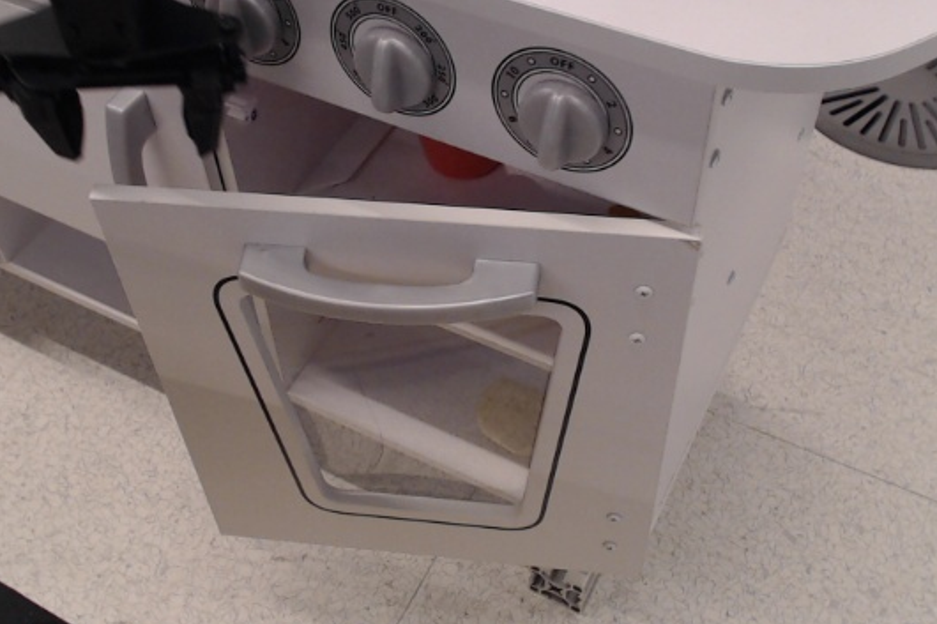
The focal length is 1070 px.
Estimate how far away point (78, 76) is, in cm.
43.2
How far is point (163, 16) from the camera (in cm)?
42.6
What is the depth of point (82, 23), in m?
0.399
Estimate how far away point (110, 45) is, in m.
0.410
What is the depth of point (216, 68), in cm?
43.1
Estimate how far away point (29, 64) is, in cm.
42.4
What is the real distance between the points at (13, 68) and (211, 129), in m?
0.081
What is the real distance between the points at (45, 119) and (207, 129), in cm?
6.5
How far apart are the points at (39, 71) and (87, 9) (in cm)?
5.0
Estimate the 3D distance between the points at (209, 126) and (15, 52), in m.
0.081
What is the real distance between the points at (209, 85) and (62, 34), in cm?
5.9
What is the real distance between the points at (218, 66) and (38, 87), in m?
0.071
